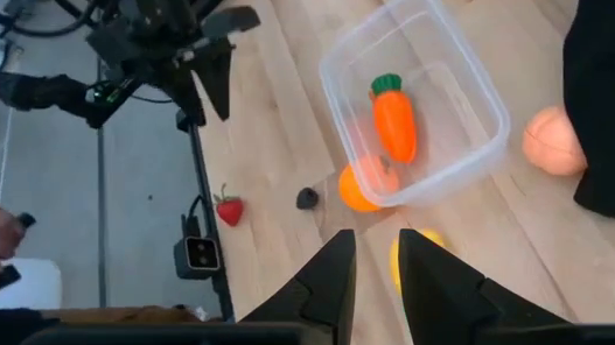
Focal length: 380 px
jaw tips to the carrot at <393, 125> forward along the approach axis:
26.0 centimetres
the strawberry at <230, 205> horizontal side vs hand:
left
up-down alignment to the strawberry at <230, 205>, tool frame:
14.3 centimetres down
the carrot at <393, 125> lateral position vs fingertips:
3.4 centimetres right
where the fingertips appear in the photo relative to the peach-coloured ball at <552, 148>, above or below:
below
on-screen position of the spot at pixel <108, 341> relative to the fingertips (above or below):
below
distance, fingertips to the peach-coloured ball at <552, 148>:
21.9 centimetres
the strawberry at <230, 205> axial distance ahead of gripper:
34.1 centimetres
